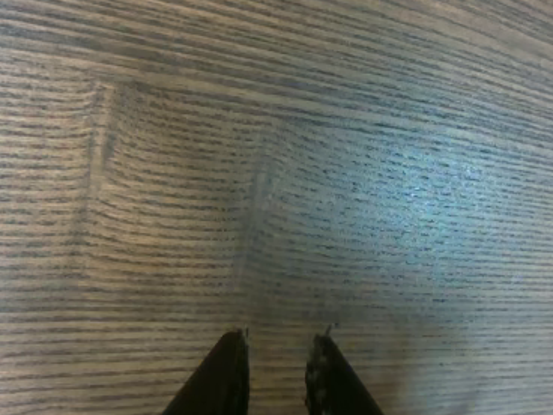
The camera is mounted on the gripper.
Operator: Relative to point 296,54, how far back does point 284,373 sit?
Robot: Looks like 2.3cm.
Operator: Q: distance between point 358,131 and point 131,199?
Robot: approx 5.6cm
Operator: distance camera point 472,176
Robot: Approximately 14.0cm.
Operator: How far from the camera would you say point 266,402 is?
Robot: Approximately 13.2cm.
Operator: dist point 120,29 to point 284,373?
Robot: Best guess: 9.3cm.
